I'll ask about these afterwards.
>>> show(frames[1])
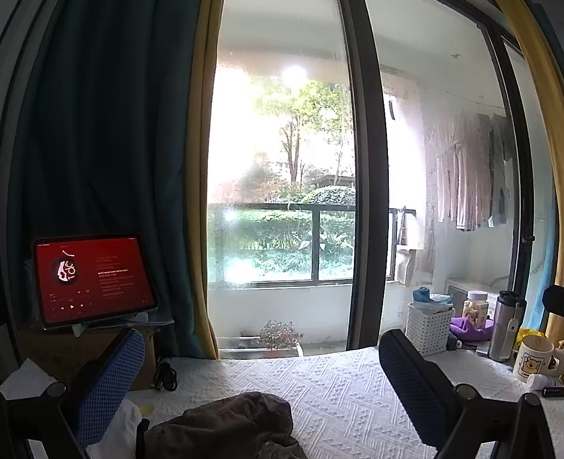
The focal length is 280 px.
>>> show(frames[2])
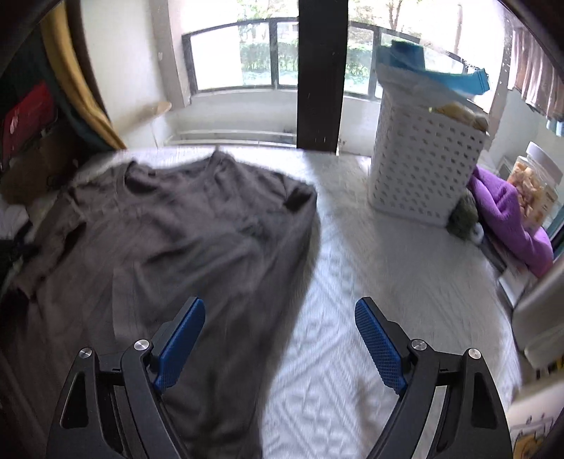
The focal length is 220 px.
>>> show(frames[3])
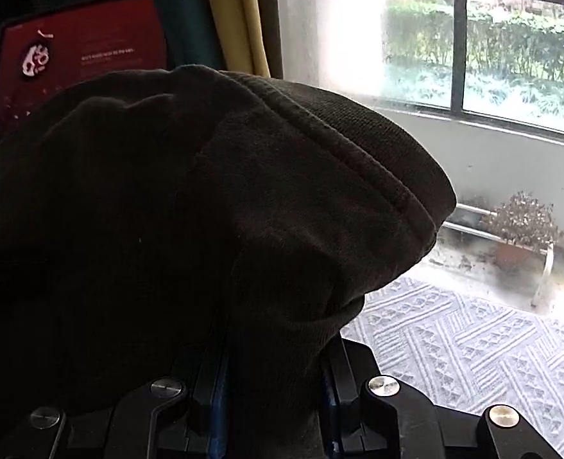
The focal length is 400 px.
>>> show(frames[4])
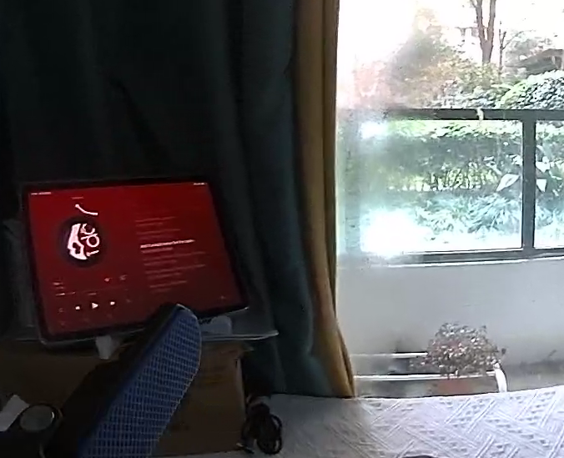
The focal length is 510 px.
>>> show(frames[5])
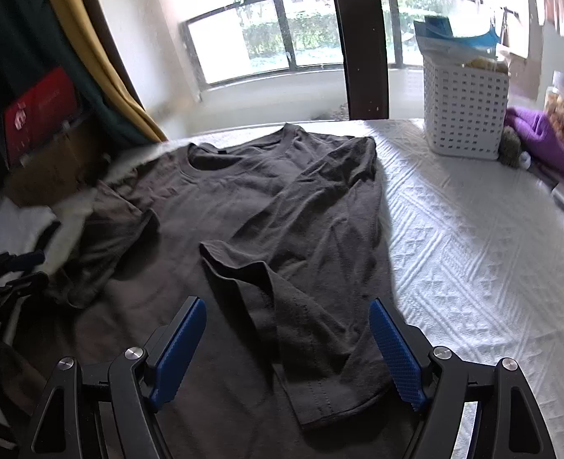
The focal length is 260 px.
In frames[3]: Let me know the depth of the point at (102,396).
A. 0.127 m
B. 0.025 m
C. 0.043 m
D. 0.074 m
A
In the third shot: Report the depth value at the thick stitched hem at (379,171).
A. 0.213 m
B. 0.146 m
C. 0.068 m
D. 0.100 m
D
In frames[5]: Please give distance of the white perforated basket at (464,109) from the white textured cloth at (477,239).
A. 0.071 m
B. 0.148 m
B
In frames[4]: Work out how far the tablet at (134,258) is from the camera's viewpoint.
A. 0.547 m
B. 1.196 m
A
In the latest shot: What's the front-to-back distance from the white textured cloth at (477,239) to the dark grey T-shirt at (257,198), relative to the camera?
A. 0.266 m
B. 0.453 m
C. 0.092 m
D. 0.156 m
C
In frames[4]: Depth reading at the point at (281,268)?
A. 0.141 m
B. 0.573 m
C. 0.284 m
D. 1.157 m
B
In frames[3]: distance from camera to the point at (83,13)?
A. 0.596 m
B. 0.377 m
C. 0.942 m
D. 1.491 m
B
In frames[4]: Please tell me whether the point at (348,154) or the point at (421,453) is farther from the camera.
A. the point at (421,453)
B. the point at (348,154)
B
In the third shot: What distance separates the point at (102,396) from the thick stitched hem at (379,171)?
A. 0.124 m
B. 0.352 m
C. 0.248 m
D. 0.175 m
A
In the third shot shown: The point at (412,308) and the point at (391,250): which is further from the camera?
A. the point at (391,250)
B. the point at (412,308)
B
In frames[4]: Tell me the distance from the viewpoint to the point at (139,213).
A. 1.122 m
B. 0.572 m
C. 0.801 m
B
